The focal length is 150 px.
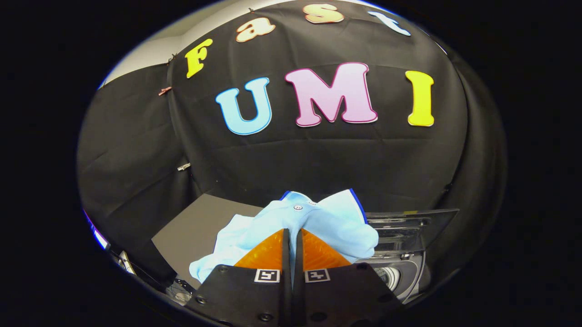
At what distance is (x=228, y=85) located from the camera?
24.26 inches

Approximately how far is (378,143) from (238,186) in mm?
936

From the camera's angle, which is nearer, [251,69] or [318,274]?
[318,274]

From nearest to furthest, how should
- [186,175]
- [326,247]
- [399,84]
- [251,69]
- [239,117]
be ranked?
[326,247]
[399,84]
[251,69]
[239,117]
[186,175]

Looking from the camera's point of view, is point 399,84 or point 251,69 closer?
point 399,84

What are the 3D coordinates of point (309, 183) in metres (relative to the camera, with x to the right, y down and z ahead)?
(0.080, 0.112, 0.813)

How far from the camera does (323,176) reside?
76.5 centimetres

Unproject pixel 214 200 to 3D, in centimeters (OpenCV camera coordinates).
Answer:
(-28.1, 13.9, 44.4)

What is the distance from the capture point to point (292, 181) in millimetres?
835

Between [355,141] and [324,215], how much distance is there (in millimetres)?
562

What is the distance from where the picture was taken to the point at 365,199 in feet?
2.507

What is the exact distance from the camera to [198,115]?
0.762 meters

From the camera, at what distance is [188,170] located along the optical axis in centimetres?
96.6

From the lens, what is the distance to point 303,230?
0.132 m

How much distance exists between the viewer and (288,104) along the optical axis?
61.5 centimetres

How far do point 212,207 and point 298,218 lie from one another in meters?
0.391

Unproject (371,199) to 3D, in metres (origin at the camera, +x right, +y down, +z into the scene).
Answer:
(0.446, 0.227, 0.755)

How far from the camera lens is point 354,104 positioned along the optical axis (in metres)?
0.538

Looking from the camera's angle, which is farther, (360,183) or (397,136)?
(360,183)

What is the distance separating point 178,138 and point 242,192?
0.718 metres

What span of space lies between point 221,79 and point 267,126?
44.5 centimetres

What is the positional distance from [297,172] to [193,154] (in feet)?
2.703

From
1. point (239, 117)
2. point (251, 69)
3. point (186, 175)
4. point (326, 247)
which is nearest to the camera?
point (326, 247)
